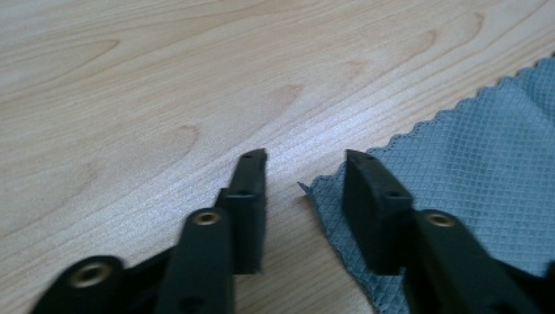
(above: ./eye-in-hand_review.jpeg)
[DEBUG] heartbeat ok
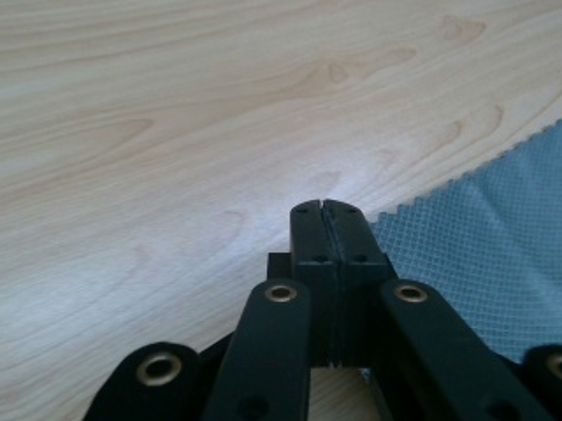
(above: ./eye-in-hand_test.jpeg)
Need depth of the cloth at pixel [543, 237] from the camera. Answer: 17.9 cm.
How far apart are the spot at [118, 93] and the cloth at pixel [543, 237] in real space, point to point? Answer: 21.7 cm.
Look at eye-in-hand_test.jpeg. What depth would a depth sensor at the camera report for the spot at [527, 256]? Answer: 17.3 cm.
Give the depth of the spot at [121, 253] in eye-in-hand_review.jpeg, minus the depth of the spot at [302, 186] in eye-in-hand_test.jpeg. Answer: -7.6 cm.
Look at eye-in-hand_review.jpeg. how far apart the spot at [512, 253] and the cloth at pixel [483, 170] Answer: 3.9 cm.
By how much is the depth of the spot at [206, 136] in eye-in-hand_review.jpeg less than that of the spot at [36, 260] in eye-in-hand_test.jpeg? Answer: 2.4 cm.
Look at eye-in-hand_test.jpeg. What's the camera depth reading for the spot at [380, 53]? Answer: 22.9 cm.
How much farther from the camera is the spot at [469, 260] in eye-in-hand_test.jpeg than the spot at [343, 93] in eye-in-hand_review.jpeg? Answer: 3.6 cm.
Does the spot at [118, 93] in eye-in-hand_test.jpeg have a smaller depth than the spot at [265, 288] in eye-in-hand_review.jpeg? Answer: No.
